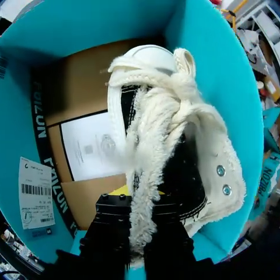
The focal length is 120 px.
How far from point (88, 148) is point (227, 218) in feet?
0.789

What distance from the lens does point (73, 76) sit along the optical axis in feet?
0.611

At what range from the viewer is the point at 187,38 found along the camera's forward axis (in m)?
0.113

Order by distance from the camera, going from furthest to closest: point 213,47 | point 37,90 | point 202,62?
point 37,90
point 202,62
point 213,47

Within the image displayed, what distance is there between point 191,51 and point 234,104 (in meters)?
0.089

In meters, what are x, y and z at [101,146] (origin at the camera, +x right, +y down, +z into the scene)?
(-0.066, 0.012, 0.206)

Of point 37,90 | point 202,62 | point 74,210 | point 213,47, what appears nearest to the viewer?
point 213,47

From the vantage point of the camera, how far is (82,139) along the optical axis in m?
0.203

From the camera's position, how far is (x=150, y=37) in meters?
0.186

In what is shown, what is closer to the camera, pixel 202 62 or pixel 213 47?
pixel 213 47

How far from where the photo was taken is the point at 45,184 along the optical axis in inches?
6.08

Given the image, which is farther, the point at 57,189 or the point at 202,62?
the point at 57,189

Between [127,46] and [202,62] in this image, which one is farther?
[127,46]

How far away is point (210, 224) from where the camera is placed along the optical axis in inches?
5.36

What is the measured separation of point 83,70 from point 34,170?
196 mm

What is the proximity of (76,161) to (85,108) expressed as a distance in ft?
0.319

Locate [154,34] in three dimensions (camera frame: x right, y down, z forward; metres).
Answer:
(0.030, -0.207, 0.176)

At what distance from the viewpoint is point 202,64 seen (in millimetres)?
109

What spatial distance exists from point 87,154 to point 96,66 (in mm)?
164

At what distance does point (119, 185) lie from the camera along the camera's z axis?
213mm

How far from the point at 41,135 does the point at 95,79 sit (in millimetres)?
143

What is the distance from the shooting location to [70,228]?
0.595 feet

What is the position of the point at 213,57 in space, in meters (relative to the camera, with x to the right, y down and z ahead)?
(0.076, -0.083, 0.088)
